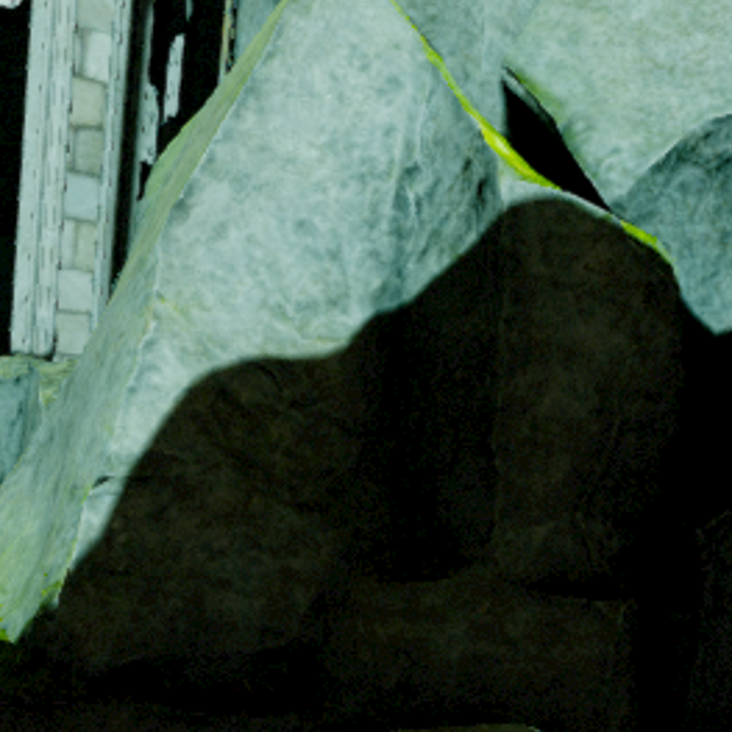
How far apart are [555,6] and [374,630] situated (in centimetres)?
301

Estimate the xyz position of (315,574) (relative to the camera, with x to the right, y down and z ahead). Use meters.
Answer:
(-0.21, 0.92, 3.83)

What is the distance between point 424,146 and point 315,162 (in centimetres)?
50

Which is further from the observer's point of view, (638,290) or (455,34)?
(455,34)

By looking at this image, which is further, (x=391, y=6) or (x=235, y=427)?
(x=391, y=6)

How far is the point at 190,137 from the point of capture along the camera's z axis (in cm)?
490

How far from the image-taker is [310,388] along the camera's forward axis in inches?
158

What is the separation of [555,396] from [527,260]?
23.5 inches

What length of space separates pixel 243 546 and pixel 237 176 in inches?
61.9

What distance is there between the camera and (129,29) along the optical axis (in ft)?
29.7

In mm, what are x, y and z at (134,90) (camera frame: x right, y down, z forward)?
(-2053, -2446, 9064)

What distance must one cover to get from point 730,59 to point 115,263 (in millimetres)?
6374

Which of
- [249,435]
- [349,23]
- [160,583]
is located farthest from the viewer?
[349,23]

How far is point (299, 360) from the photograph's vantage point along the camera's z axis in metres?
4.02

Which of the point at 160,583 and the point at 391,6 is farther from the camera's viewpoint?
the point at 391,6

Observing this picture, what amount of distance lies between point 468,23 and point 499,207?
95 centimetres

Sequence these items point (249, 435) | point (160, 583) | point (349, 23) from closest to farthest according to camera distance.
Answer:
1. point (160, 583)
2. point (249, 435)
3. point (349, 23)

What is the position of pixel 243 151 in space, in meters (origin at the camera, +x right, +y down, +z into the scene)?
(-0.49, -0.87, 4.07)

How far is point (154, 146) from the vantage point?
25043mm

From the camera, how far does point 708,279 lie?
434 centimetres

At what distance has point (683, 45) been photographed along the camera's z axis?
418 centimetres

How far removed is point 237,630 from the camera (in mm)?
3707

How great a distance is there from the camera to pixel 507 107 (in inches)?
174
